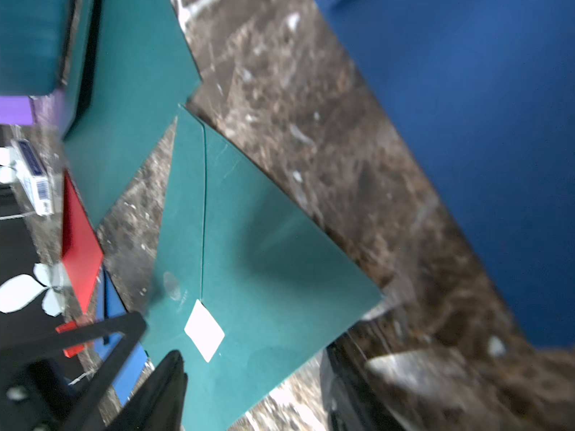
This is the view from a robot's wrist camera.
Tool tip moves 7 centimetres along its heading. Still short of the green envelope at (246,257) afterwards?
Nope
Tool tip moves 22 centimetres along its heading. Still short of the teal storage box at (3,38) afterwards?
Nope
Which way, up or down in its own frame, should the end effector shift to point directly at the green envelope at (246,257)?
Up
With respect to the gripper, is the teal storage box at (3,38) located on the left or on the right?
Left
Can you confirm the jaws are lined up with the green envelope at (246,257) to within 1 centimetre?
Nope
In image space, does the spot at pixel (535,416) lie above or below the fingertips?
Below
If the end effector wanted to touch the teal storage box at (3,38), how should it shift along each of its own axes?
Left by 16.0 centimetres / up by 11.6 centimetres / forward by 12.4 centimetres
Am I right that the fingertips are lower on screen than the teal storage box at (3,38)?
Yep
